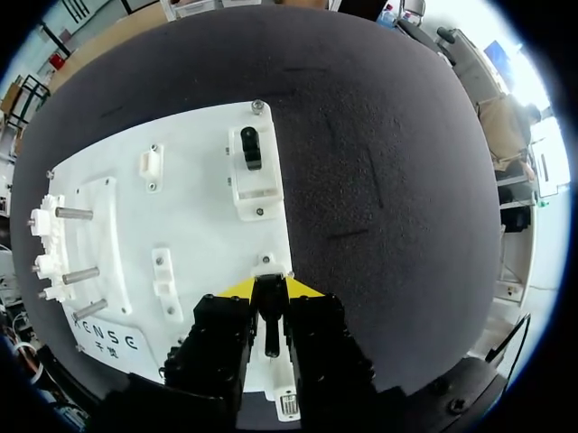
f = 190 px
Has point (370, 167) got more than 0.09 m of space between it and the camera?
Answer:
Yes
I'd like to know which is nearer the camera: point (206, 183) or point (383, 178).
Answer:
Point (206, 183)
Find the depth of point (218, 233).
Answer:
0.124 m
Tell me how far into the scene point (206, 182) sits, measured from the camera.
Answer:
0.126 m
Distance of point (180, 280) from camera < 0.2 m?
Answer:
Yes
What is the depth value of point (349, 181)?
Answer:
0.145 m
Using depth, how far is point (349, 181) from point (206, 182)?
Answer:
0.109 m
